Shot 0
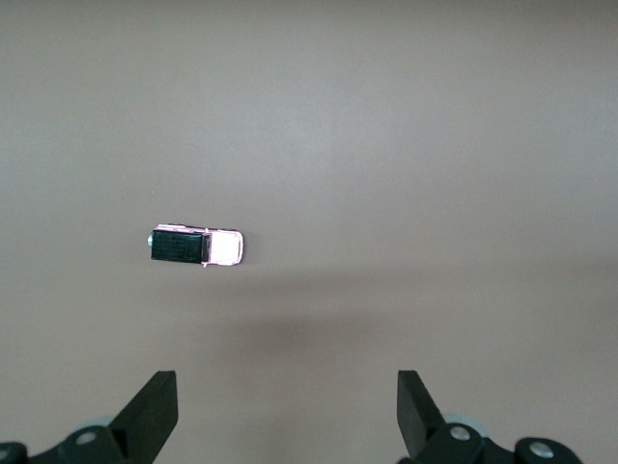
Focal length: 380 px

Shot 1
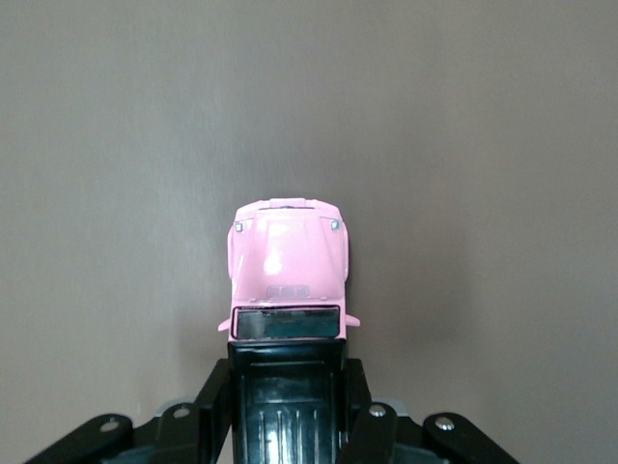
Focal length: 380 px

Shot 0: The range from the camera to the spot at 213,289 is fifty-eight centimetres.
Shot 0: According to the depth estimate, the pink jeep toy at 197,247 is fifty-three centimetres from the camera.
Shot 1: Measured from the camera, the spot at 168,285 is eighteen centimetres away.
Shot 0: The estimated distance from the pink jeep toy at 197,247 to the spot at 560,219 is fifty-five centimetres.
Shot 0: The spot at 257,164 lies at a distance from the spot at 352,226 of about seventeen centimetres.
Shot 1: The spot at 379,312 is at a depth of nineteen centimetres.
